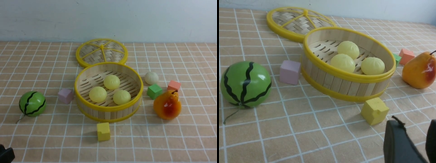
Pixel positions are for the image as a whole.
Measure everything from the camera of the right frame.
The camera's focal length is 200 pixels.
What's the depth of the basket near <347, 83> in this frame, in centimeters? approx. 40.2cm
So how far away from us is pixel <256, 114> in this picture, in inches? approx. 13.8in
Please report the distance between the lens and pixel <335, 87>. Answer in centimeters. approx. 41.4cm
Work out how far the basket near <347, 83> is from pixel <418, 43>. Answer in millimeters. approx. 534mm
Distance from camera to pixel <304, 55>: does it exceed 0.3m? yes
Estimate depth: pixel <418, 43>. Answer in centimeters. approx. 80.0cm
